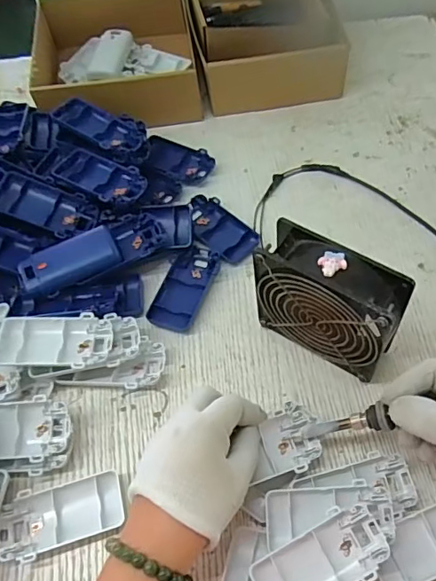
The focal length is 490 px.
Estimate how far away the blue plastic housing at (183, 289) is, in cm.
49.3
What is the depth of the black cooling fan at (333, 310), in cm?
41.9
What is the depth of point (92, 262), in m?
0.473
